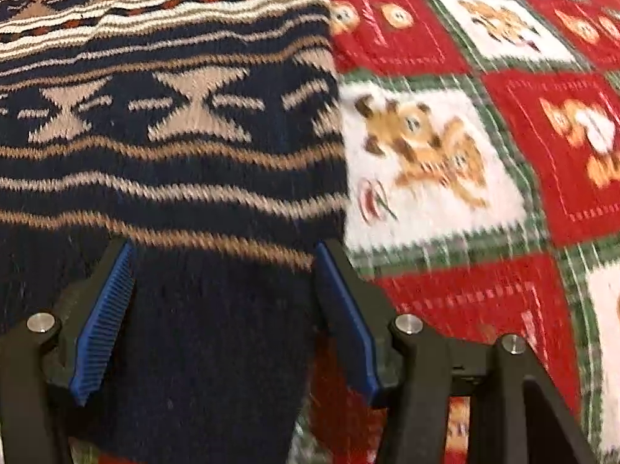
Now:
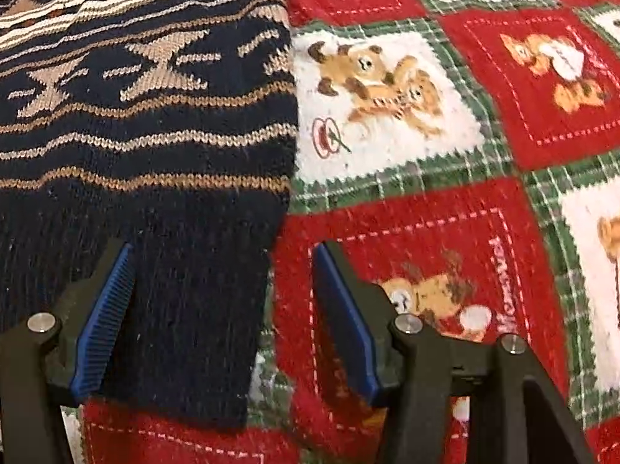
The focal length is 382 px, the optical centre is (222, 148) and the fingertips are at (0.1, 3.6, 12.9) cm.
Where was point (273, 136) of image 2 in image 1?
[324, 209]
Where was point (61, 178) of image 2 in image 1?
[82, 224]
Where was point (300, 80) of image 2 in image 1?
[347, 136]
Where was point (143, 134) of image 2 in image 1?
[176, 182]
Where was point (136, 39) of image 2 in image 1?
[166, 68]
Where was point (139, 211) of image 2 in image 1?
[171, 268]
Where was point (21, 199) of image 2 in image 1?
[33, 237]
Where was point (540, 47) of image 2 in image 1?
[575, 115]
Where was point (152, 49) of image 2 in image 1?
[184, 83]
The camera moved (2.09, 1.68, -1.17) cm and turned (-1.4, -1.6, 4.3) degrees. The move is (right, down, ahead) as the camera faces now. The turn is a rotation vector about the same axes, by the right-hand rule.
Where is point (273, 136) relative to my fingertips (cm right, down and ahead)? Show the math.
Same point in image 1: (324, 209)
Lens distortion: small
Without the rotation = (324, 209) rotated by (1.4, 1.6, -4.3) degrees = (339, 192)
Disparity in x = 339 - 273 = 66 px
Pixels from centre = 339 - 222 = 117 px
Depth = (focal length * move right - pixels from centre * move ahead) / disparity = (382 * 2.09 - 117 * (-1.17)) / 66 = (798.38 - (-136.89)) / 66 = 935.27 / 66 = 14.2 cm
Right of the camera = (x - centre x) * depth / focal length = (273 - 222) * 14.2 / 382 = 1.9 cm
Down from the camera = (y - centre y) * depth / focal length = (136 - 148) * 14.2 / 382 = -0.4 cm
Offset = (right, down, depth) - fingertips = (1.9, -0.4, 14.2) - (0.1, 3.6, 12.9) = (1.8, -4.0, 1.3) cm
Is that point where the fingertips would close? no
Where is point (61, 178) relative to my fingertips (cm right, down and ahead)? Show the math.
Same point in image 1: (82, 224)
Lens distortion: small
Without the rotation = (82, 224) rotated by (1.4, 1.6, -4.3) degrees = (100, 223)
Disparity in y = 223 - 178 = 45 px
Pixels from centre = 223 - 148 = 75 px
Depth = (focal length * move down - pixels from centre * move ahead) / disparity = (382 * 1.68 - 75 * (-1.17)) / 45 = (641.76 - (-87.75)) / 45 = 729.51 / 45 = 16.2 cm
Right of the camera ≈ -7.3 cm
Down from the camera ≈ 1.3 cm
Offset = (right, down, depth) - fingertips = (-7.3, 1.3, 16.2) - (0.1, 3.6, 12.9) = (-7.4, -2.3, 3.3) cm
Is that point where the fingertips would close? no
